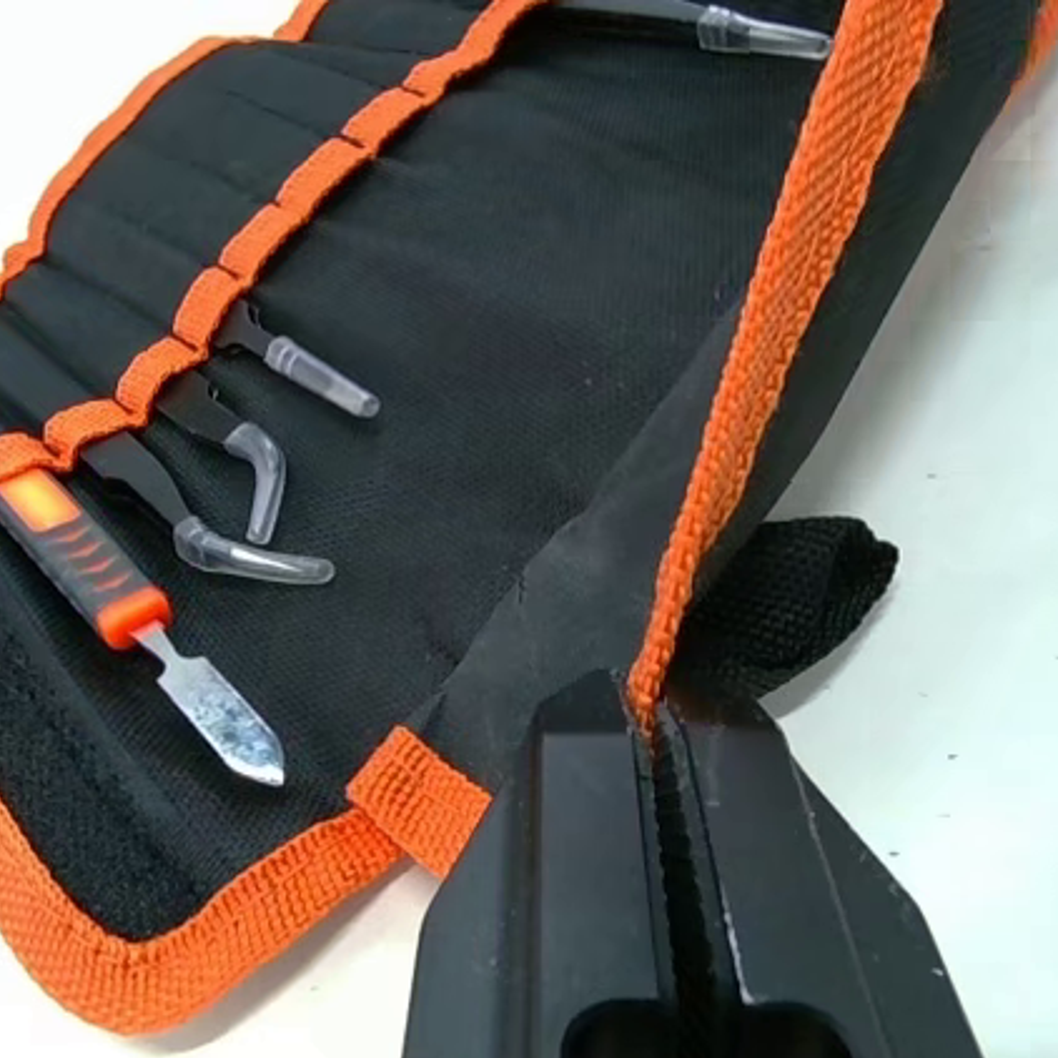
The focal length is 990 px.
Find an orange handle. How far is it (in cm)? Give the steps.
Location: (73, 550)
Edges: (53, 581), (107, 532)
Apparent span = √((107 - 53)² + (581 - 532)²) = 73 px
Physical span ≈ 1.1 cm
Depth = focal length × physical span / apparent span = 990 × 1.1 / 73 = 14.9 cm
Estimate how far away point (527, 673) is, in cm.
11.3
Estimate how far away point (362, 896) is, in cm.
11.4
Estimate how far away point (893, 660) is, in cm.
11.1
